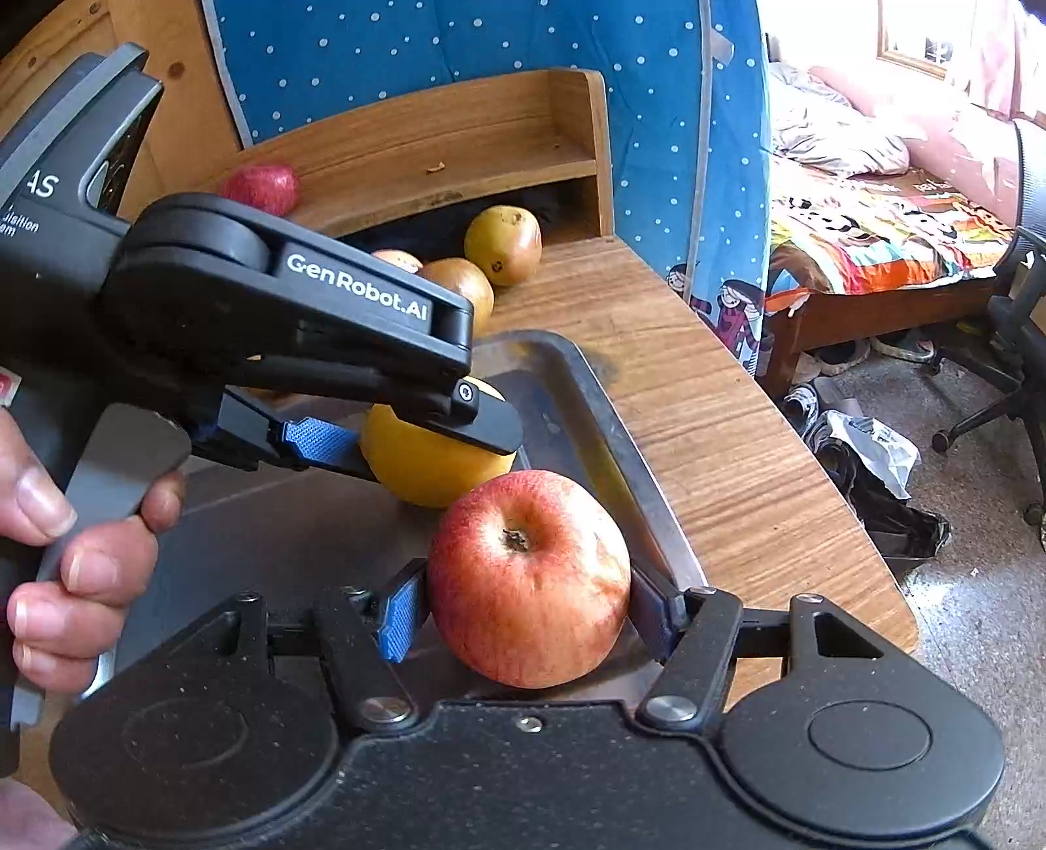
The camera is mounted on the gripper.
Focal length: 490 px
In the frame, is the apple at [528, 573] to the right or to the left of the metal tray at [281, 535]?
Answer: right
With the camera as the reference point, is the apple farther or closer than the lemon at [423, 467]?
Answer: closer
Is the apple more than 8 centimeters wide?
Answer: no
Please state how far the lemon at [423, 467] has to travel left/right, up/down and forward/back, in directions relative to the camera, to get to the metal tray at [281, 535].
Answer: 8.2 centimeters to the left, then 3.5 centimeters down, then 3.8 centimeters forward
